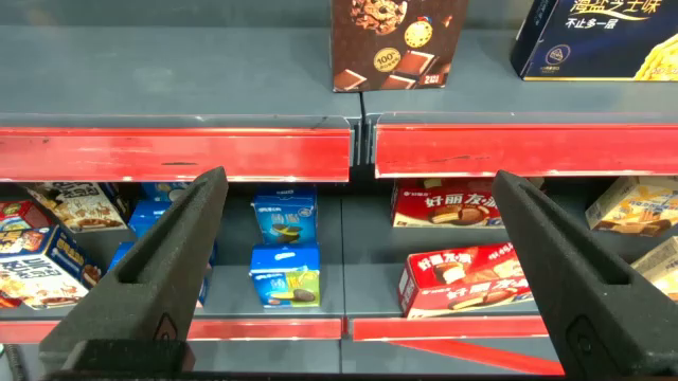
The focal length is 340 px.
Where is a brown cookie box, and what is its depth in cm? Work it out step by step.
Pixel: (395, 42)
Edges: (332, 46), (456, 46)
Size in the image = 456 − 332 = 124 px
Actual size ≈ 9.5 cm
Distance = focal length × actual size ÷ size in the image = 340 × 9.5 ÷ 124 = 26.0 cm
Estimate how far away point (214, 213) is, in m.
0.107
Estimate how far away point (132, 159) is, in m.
0.265
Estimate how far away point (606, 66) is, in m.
0.289
